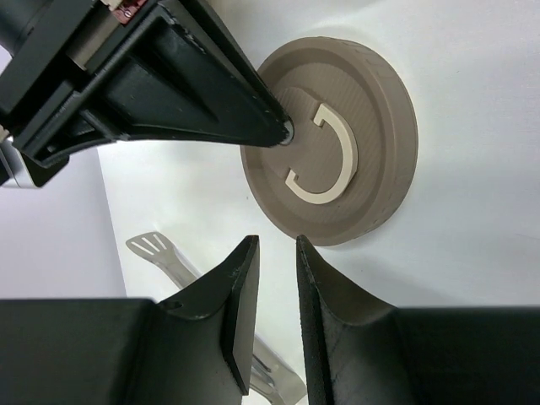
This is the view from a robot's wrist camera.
Q: The distance from the gripper fingertips to the round tan lunch box tier at <312, 72> is what?
A: 9.4 cm
